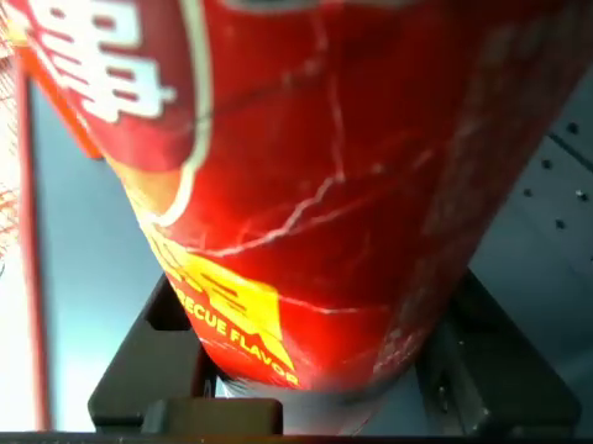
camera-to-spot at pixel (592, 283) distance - 225 mm
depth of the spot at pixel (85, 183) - 294 mm
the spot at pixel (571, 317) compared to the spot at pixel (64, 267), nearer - The spot at pixel (571, 317)
